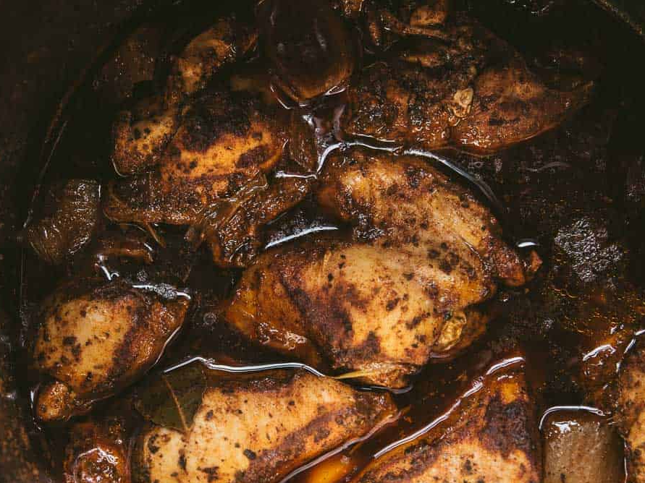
Tell me the distance between the camera and the browned chicken thigh near x=381, y=272.
Options: 50 cm | 20 cm | 32 cm | 13 cm
32 cm
The browned chicken thigh near x=381, y=272 less wide than 2.9 cm?
Options: Yes | No
No
